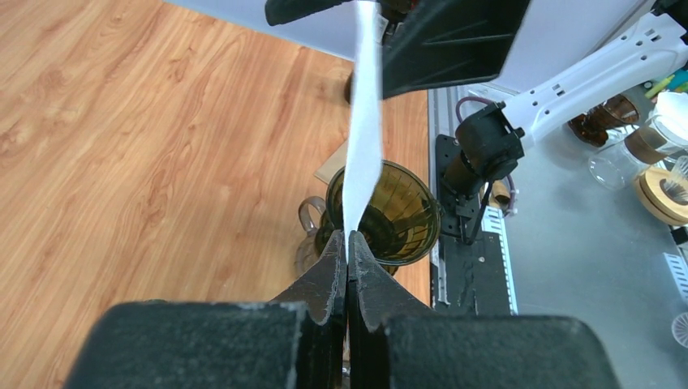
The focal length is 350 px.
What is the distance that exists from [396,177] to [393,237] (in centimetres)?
6.1

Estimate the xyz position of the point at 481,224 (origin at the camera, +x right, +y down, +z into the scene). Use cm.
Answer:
(20.5, 4.3, 54.9)

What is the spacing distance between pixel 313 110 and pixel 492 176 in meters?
0.299

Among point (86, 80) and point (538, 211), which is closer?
point (86, 80)

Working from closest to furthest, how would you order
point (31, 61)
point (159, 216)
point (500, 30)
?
point (500, 30), point (159, 216), point (31, 61)

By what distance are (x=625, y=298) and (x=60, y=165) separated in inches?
32.67

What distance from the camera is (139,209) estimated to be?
0.419 m

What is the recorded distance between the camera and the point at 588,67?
417 mm

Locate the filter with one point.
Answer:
(362,121)

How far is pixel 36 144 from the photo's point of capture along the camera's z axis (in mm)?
425

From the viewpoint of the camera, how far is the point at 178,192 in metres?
0.445

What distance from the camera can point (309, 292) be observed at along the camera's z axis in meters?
0.083

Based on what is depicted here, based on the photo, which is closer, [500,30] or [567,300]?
[500,30]

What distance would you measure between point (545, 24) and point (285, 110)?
1.688 ft

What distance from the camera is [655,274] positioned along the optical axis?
23.77 inches

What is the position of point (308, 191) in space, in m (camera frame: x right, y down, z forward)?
(-0.059, -0.009, 0.500)

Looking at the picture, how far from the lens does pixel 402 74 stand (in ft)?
0.546

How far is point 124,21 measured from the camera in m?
0.572
